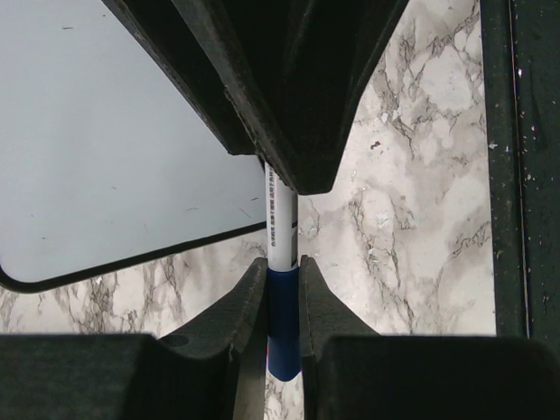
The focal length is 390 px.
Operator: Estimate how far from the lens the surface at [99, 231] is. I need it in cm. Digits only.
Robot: 25.9
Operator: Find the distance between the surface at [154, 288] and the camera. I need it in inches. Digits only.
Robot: 16.3
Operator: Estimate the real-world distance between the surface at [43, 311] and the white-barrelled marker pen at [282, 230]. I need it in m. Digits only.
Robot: 0.452
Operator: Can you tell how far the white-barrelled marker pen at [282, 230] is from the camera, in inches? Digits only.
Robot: 4.8
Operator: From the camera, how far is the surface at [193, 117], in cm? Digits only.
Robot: 33.7
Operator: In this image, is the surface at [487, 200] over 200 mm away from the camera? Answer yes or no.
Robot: yes
